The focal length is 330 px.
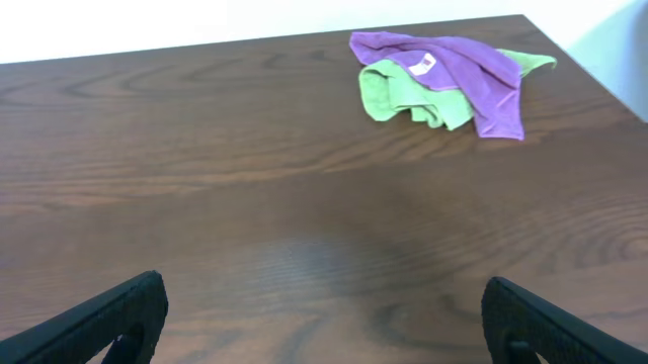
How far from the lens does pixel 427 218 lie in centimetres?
39.2

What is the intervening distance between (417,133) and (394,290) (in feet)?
0.773

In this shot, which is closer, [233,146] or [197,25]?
[233,146]

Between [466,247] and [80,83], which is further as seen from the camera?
[80,83]

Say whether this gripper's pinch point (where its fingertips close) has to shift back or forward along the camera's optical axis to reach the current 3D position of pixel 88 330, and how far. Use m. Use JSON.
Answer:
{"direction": "back", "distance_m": 0.026}

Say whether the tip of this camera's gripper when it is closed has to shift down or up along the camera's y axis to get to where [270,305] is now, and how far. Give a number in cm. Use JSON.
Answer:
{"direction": "down", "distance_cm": 9.2}

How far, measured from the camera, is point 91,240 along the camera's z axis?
0.376m

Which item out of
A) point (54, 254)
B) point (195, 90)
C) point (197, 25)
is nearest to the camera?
point (54, 254)

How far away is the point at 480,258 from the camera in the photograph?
1.185 ft

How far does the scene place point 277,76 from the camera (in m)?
0.560

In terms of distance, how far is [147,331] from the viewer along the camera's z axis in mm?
88

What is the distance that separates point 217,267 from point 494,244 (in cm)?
31.1

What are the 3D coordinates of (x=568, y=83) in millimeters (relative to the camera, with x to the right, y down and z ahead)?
(415, -163, 545)

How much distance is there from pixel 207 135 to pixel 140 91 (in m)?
0.169

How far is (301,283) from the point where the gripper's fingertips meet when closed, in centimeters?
26.2

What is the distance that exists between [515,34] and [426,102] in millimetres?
346

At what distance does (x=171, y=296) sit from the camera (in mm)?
338

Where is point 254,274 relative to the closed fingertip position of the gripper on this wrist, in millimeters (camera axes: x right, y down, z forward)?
(-71, 66, 257)

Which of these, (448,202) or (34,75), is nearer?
(448,202)

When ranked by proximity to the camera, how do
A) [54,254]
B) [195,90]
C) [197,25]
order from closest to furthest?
1. [54,254]
2. [195,90]
3. [197,25]

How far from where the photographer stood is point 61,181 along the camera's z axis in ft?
1.404

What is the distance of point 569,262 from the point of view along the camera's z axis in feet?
1.171

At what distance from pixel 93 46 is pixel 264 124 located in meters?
0.389

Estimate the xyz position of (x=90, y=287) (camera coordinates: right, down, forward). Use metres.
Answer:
(-0.243, 0.113, 0.343)

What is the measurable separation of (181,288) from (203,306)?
3.2cm

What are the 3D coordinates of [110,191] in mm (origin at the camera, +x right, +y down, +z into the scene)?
(-269, 14, 418)

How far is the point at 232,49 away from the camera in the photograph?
2.008 ft
